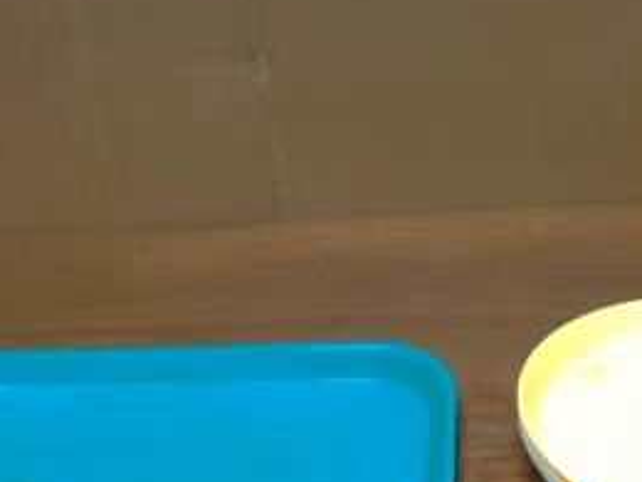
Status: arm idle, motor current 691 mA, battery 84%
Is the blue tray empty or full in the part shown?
Empty in the visible part
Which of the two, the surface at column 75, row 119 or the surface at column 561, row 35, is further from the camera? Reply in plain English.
I think the surface at column 75, row 119.
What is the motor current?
The motor current is 691 mA.
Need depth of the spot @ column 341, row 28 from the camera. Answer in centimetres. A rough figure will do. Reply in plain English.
Around 60 centimeters.
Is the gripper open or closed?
Can't tell, it's not in view
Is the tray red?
No, it's blue
